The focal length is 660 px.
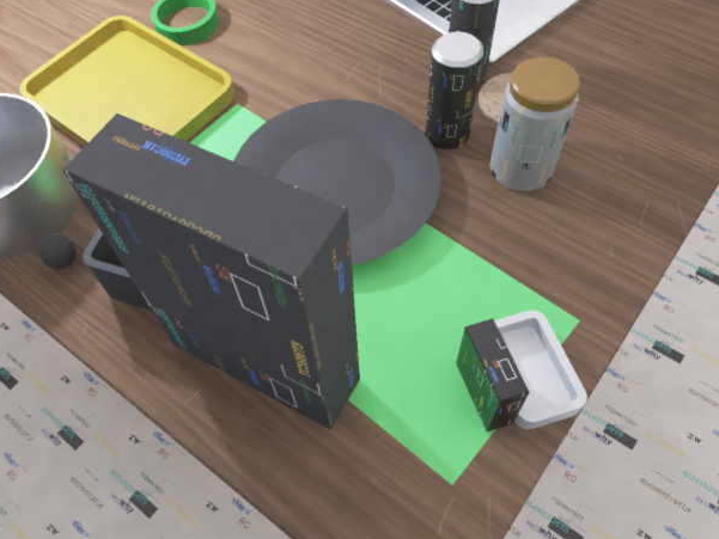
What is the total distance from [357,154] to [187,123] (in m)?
0.214

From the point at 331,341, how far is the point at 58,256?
0.369 metres

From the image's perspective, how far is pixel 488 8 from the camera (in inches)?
29.27

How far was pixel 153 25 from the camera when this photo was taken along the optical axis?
93.8 centimetres

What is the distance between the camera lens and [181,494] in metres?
1.190

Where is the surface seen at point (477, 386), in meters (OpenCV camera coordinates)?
(0.105, 0.105, 0.599)

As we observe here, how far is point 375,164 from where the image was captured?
2.570 ft

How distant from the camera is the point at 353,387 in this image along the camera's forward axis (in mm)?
635

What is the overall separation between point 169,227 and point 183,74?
528 millimetres

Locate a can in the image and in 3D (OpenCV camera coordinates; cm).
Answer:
(452, 89), at (9.9, -19.2, 71.0)

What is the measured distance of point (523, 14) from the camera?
2.951 feet

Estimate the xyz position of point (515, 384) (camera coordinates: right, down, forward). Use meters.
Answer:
(0.128, 0.095, 0.554)

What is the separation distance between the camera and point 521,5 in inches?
35.82

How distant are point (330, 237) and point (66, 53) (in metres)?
0.671

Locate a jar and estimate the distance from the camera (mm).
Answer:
(534, 122), 664 mm

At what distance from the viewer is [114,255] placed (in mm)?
694
